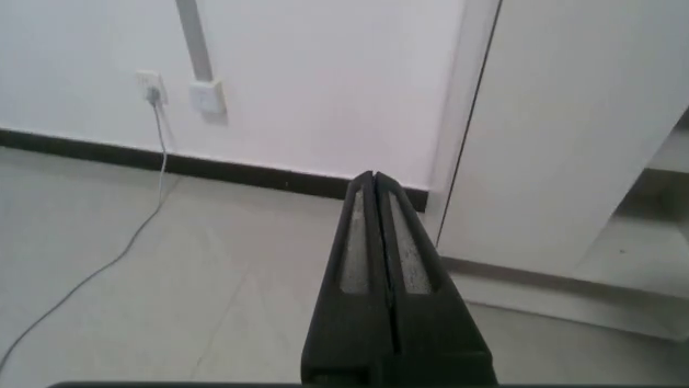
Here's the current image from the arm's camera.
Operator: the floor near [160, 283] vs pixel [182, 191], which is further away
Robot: pixel [182, 191]
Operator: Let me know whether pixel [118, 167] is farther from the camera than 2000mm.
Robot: no
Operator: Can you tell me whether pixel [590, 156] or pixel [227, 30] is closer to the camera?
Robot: pixel [590, 156]
